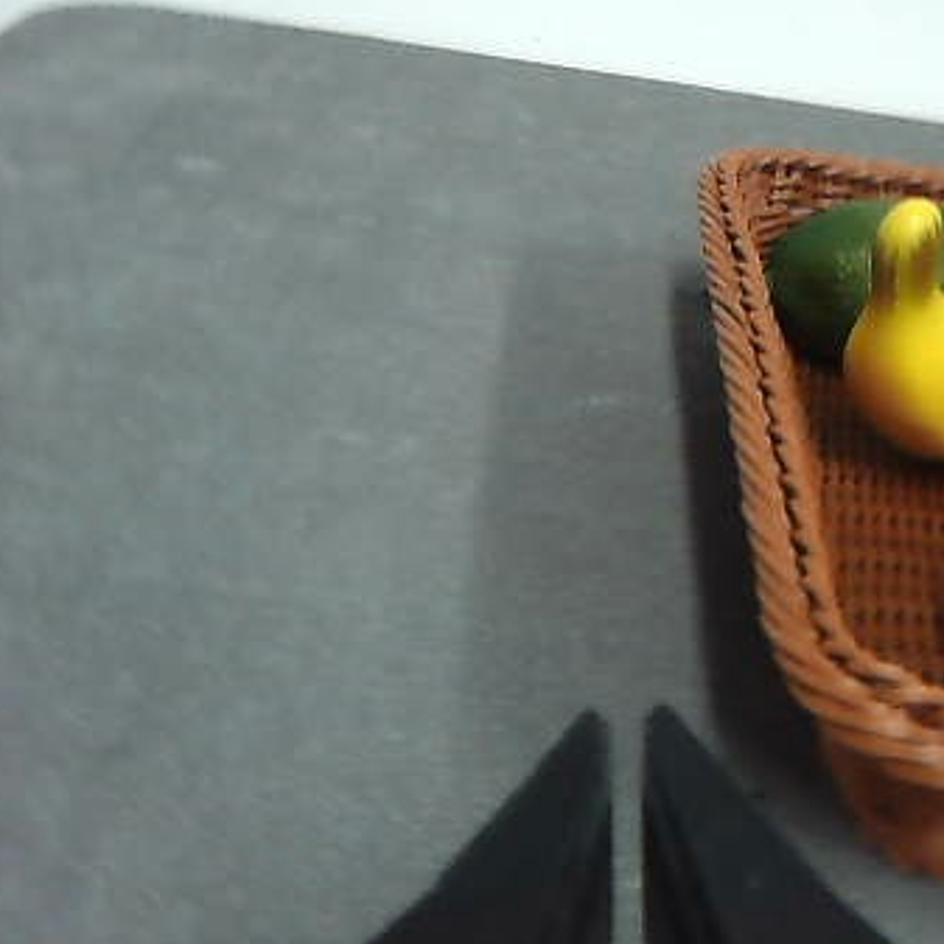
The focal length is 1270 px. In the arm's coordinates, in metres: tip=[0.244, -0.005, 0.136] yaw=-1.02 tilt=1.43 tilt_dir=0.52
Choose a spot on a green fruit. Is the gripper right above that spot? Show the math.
Green fruit: pixel (816, 259)
Where the gripper would land: below the image
Offset right in the image ≈ 0.069 m
Offset up in the image ≈ 0.291 m
Image right, in the arm's axes = (cos(yaw), sin(yaw)) = (cos(-1.02), sin(-1.02)) = (0.523, -0.852)
Image up, in the arm's axes = (-sin(yaw), cos(yaw)) = (0.852, 0.523)
Move = offset right * image right + offset up * image up = 0.069 * (0.523, -0.852) + 0.291 * (0.852, 0.523) = (0.284, 0.093) m
Target = tip + move = (0.244, -0.005) + (0.284, 0.093) = (0.528, 0.088) m
Length of the move = sqrt(0.284^2 + 0.093^2) = 0.299 m
Lined up (within 0.02 m)? 0.299 >= 0.02, so no
